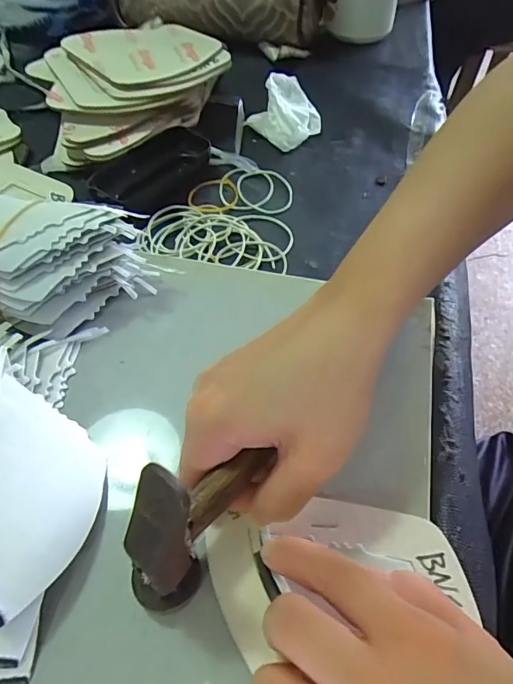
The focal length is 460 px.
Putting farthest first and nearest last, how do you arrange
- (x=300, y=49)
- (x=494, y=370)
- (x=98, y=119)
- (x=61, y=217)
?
(x=494, y=370) > (x=300, y=49) > (x=98, y=119) > (x=61, y=217)

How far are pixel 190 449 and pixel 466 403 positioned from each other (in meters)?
0.181

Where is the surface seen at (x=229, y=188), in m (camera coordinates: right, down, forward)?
(-0.025, -0.138, 0.413)

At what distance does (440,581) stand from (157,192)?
354 millimetres

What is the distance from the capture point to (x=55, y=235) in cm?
26.6

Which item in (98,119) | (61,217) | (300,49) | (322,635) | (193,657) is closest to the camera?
(322,635)

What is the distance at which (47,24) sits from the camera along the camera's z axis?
0.532 m

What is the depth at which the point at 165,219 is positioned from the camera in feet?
1.266

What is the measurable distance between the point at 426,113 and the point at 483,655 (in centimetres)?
47.6

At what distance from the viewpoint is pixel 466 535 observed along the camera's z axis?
0.236 m

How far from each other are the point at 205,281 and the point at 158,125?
0.653 feet

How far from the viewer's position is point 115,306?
1.003 ft

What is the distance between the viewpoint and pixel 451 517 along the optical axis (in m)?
0.242

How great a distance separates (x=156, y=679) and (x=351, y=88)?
20.39 inches

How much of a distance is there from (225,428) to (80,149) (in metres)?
0.329

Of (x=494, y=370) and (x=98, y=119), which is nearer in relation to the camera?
(x=98, y=119)

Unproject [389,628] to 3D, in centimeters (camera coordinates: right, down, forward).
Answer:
(4.6, 9.9, 15.9)

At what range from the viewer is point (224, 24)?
0.513 m

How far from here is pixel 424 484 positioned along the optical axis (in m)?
0.239

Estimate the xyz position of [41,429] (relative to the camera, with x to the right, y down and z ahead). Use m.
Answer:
(-0.108, 0.044, 0.232)

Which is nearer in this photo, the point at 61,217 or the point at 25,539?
the point at 25,539

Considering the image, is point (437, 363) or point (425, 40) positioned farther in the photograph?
point (425, 40)

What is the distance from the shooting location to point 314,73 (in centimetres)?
48.9
